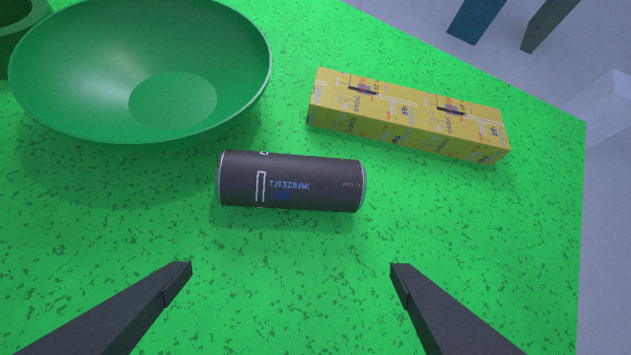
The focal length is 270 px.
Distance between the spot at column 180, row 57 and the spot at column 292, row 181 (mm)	244 millimeters
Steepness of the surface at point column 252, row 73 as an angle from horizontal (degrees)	43°
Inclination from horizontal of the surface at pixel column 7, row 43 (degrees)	90°
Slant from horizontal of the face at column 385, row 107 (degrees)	0°
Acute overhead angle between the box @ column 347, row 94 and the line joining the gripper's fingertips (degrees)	8°
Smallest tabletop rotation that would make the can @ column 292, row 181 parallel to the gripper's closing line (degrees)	1°
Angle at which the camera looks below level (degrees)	58°
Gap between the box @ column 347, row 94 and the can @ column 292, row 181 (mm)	63 millimeters
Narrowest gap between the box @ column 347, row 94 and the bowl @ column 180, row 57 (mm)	51 millimeters
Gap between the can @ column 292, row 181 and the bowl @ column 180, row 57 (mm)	15 millimeters
